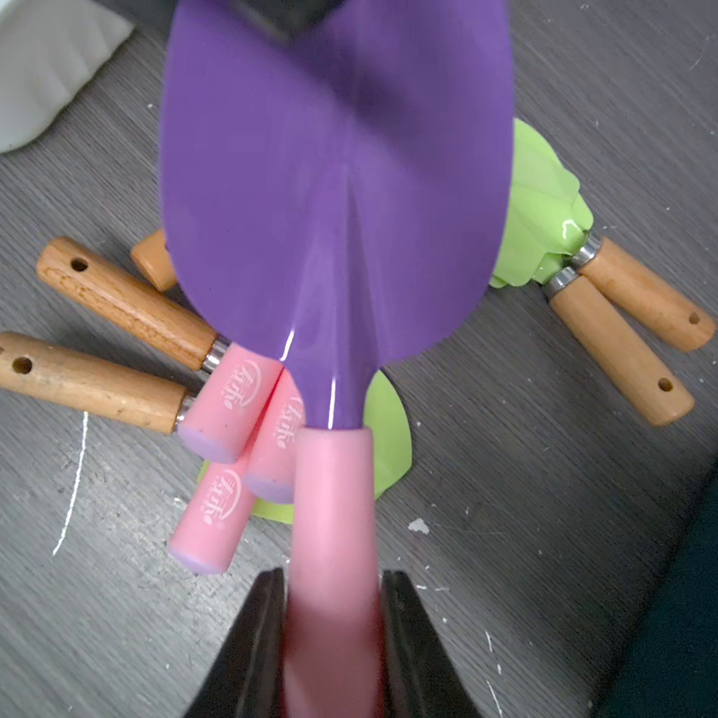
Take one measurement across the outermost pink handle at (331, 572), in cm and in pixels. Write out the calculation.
Physical span ≈ 1.7 cm
Endpoints: (290, 573), (377, 572)
Span in pixels = √((377 − 290)² + (573 − 572)²) = 87 px
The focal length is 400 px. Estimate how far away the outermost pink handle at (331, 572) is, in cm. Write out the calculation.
Distance from the camera = focal length × physical span / span in pixels = 400 × 1.7 / 87 = 7.8 cm
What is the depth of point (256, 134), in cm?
7.4
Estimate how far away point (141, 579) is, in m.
0.19
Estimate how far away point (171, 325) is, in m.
0.19
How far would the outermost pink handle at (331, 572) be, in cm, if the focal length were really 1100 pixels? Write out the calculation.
Distance from the camera = focal length × physical span / span in pixels = 1100 × 1.7 / 87 = 21.5 cm
